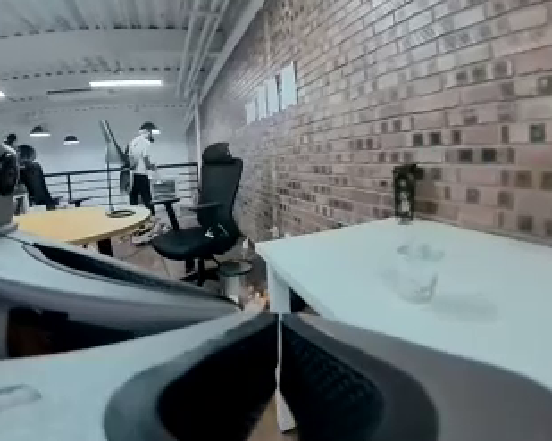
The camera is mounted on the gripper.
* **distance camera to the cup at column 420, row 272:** 0.4m.
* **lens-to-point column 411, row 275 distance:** 0.4m.
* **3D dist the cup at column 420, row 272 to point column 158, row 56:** 4.9m.
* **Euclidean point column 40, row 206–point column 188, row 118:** 3.1m.
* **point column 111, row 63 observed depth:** 3.8m.
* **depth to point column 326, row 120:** 1.4m.
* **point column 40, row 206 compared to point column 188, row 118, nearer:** Point column 40, row 206.
